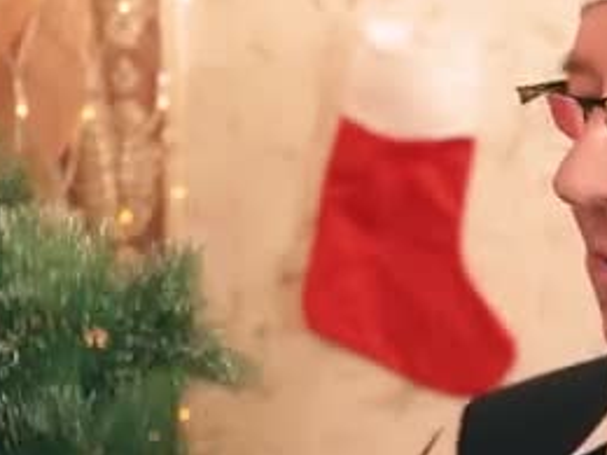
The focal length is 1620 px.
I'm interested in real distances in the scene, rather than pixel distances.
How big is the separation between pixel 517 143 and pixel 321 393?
34 cm

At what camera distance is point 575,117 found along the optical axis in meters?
1.02

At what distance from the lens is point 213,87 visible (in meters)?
1.73

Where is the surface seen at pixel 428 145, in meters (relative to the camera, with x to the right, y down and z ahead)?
(0.13, -0.08, 1.64)

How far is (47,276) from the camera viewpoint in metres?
0.84

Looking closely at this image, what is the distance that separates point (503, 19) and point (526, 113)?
0.10 meters

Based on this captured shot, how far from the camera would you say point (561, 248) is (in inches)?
65.0

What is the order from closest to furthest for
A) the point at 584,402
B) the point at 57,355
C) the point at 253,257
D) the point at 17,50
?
the point at 57,355 → the point at 584,402 → the point at 17,50 → the point at 253,257

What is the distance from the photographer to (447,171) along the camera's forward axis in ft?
5.41

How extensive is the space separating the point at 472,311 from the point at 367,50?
11.3 inches

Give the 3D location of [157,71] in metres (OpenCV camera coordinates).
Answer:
(-0.14, -0.15, 1.54)

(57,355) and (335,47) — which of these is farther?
(335,47)

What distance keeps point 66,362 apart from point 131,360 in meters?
0.04

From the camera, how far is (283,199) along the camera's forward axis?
1.73 meters

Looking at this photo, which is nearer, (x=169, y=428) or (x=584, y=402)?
(x=169, y=428)

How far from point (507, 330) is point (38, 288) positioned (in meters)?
0.90

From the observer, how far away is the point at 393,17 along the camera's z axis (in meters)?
1.67

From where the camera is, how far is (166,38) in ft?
5.06

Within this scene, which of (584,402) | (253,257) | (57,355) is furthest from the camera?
(253,257)

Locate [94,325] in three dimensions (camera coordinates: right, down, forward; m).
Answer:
(-0.11, 0.05, 0.85)

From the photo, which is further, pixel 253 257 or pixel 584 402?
pixel 253 257

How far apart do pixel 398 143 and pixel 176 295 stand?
30.8 inches

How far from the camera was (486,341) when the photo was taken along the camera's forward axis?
166 cm
